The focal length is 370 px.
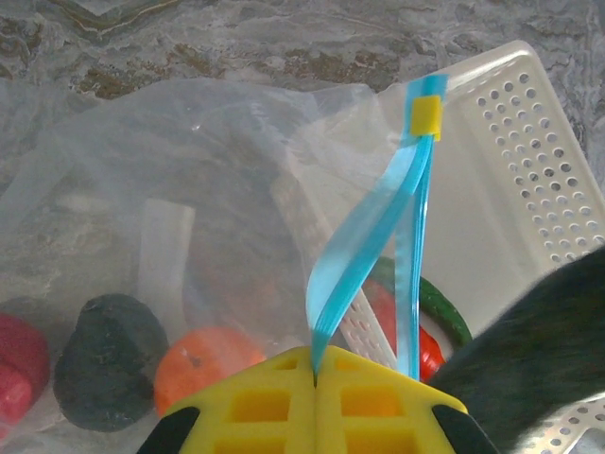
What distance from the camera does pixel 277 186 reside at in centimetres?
30.1

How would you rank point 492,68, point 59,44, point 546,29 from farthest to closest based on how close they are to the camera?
point 546,29 → point 492,68 → point 59,44

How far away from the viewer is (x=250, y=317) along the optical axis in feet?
0.92

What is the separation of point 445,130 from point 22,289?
374 mm

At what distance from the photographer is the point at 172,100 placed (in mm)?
280

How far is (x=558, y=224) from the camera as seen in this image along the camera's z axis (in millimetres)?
359

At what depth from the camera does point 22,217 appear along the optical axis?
236mm

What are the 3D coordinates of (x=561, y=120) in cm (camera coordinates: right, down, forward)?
(21.9, -9.2, 31.5)

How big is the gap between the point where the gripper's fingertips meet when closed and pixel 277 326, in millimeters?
199

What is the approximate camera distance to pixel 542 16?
1.498 ft

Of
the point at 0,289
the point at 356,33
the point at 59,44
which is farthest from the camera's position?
the point at 356,33

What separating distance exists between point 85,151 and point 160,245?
82 millimetres

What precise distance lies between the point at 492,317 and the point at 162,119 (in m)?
0.35

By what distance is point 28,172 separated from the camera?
241mm

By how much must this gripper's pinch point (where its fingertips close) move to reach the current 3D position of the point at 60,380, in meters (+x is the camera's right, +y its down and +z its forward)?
(-0.139, 0.051, 0.112)

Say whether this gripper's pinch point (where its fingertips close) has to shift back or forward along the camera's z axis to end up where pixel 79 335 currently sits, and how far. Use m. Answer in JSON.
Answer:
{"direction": "forward", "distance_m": 0.120}

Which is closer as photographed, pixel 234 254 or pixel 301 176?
pixel 234 254

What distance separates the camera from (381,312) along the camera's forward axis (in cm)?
29.8

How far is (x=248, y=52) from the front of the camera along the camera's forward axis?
308mm

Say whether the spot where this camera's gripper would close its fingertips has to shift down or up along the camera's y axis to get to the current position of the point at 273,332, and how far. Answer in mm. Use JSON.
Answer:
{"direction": "down", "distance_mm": 45}

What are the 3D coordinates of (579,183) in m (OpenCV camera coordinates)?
(0.242, -0.040, 0.326)

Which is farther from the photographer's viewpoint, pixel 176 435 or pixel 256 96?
pixel 256 96

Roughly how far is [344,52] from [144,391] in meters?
0.32

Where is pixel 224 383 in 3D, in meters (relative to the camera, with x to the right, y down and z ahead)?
(-0.016, 0.030, 0.072)

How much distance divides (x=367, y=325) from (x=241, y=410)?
18.3 centimetres

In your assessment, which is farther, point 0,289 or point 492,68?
point 492,68

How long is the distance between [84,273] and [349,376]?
0.23m
